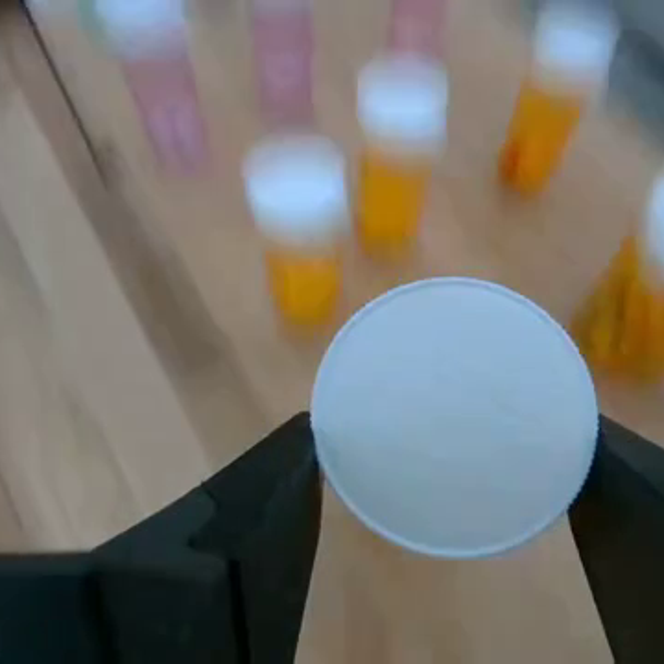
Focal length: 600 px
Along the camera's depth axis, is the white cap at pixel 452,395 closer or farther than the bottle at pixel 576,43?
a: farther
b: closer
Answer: b
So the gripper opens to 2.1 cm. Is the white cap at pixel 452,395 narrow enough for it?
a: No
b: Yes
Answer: a
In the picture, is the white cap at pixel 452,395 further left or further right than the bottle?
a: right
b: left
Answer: b
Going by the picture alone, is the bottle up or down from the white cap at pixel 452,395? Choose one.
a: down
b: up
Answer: b
